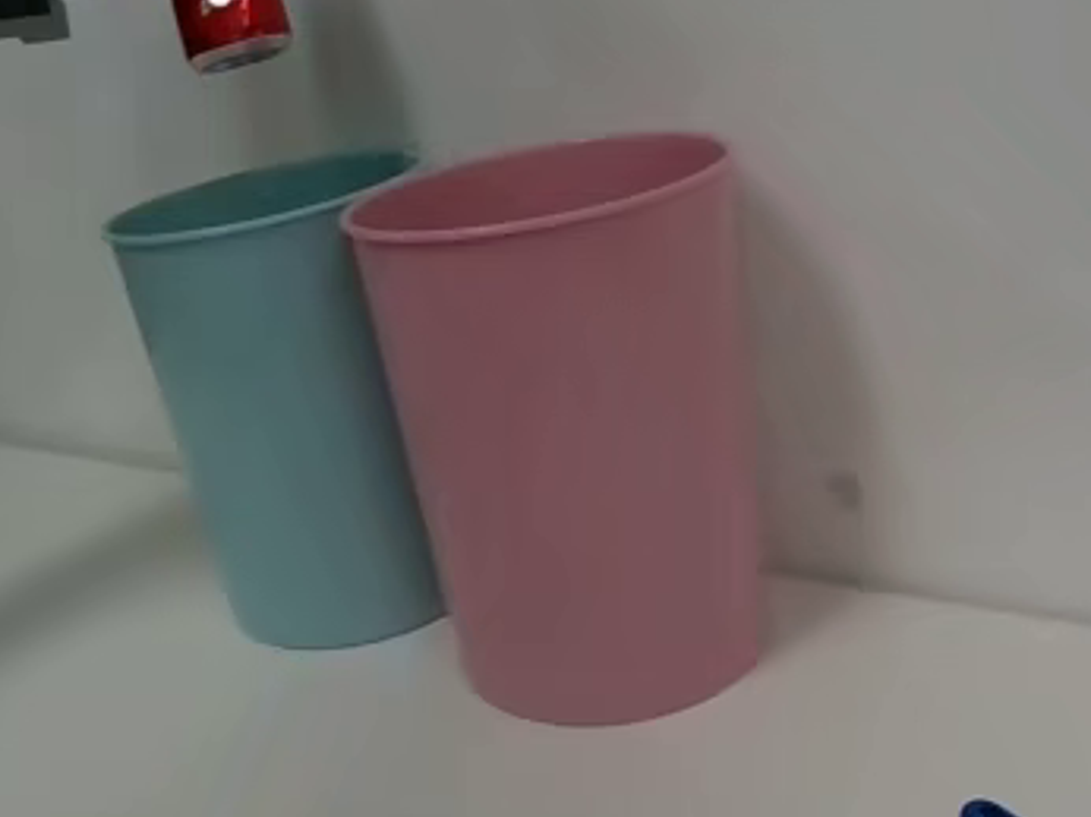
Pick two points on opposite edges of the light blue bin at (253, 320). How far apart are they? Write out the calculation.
Physical size ≈ 25.5 cm
Edge pixels: (258, 171), (285, 644)
Size in the image = sqrt((285 - 258)^2 + (644 - 171)^2) = 474 px
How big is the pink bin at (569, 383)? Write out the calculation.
Physical size ≈ 26.5 cm
Edge pixels: (527, 148), (662, 709)
Size in the image = sqrt((662 - 527)^2 + (709 - 148)^2) = 577 px
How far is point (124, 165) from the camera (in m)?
0.801
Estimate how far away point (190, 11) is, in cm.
51.9
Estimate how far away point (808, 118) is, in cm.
52.3
